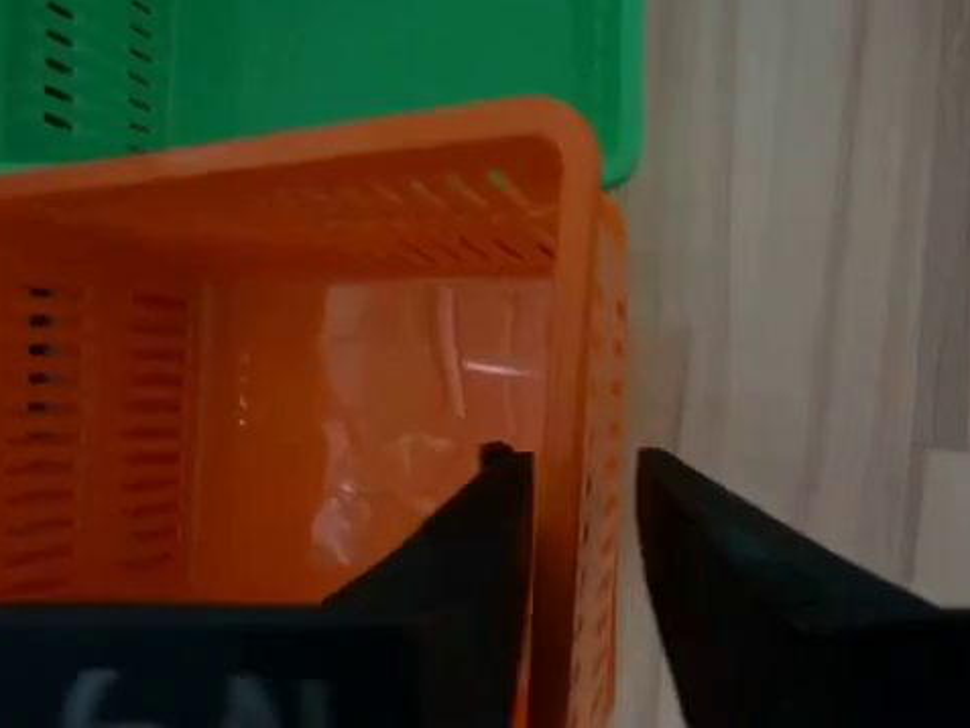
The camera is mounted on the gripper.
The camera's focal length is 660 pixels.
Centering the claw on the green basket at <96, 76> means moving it 5 inches to the left and 3 inches up.
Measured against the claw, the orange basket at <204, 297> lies left.
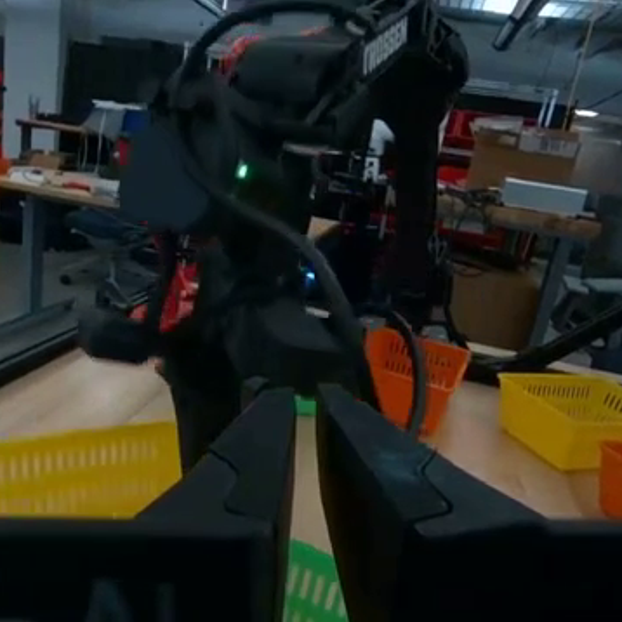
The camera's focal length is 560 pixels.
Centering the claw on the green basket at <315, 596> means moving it 1 inch to the right and 7 inches down.
